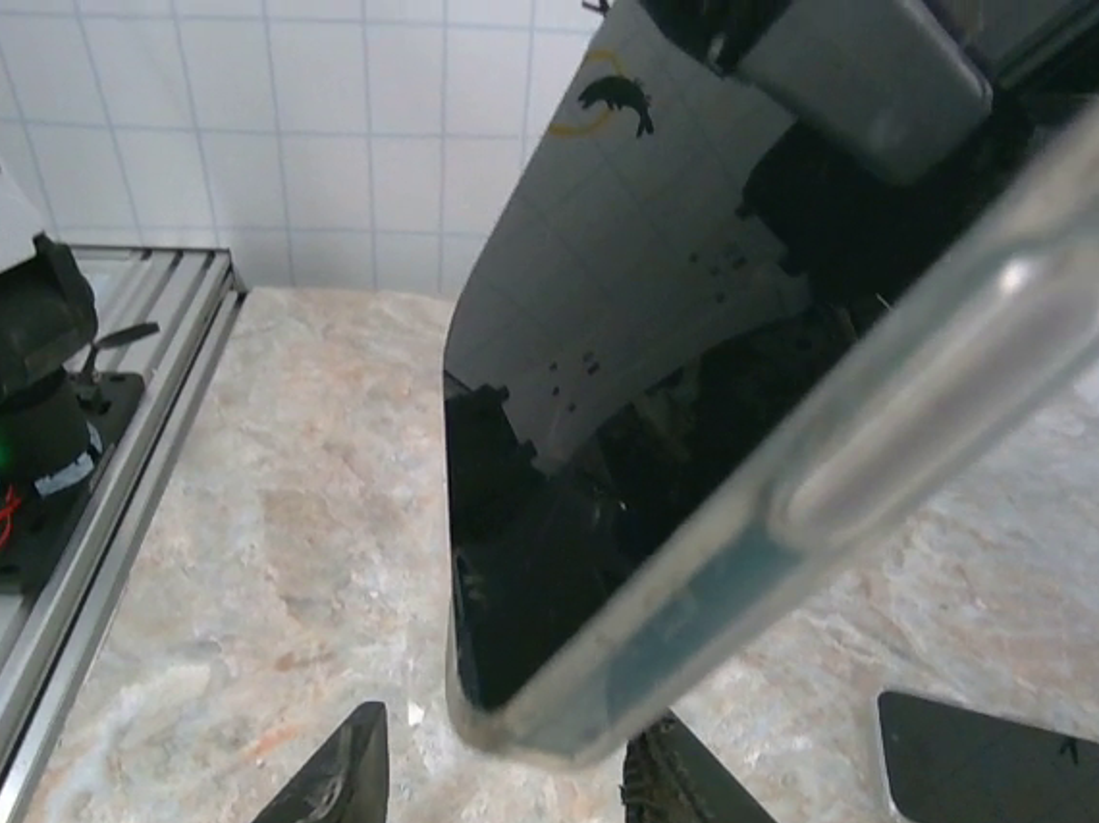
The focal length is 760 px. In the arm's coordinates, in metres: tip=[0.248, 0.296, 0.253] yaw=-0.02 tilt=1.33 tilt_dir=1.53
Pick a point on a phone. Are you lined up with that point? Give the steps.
Phone: pixel (986, 789)
Spot straight below the gripper: below the picture
Gap right in the picture ≈ 0.235 m
Gap up in the picture ≈ 0.117 m
Picture right, in the arm's axes = (cos(yaw), sin(yaw)) = (cos(-0.02), sin(-0.02)) = (1.000, -0.020)
Picture up, in the arm's axes = (-sin(yaw), cos(yaw)) = (0.020, 1.000)
Move = gap right · picture right + gap up · picture up = 0.235 · (1.000, -0.020) + 0.117 · (0.020, 1.000) = (0.237, 0.112) m
New position = tip + move = (0.248, 0.296) + (0.237, 0.112) = (0.485, 0.408) m
Length of the move = √(0.237² + 0.112²) = 0.262 m
Lined up (within 0.02 m)? 0.262 ≥ 0.02, so no
